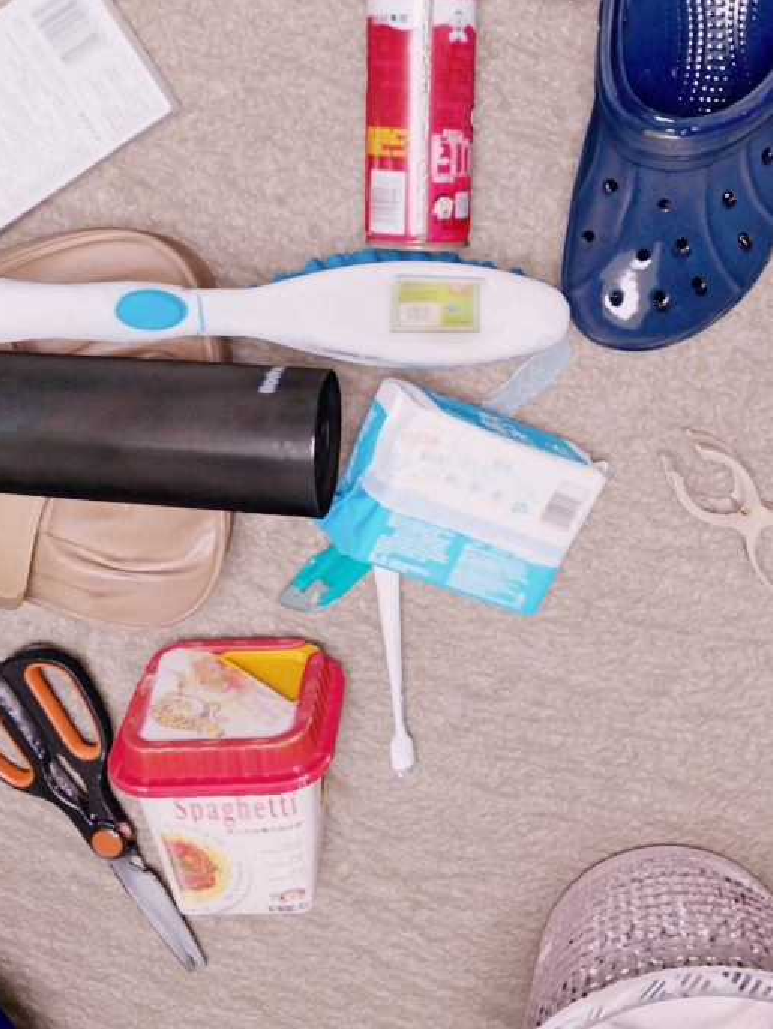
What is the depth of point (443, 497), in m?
0.677
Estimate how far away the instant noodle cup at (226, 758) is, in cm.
75.2
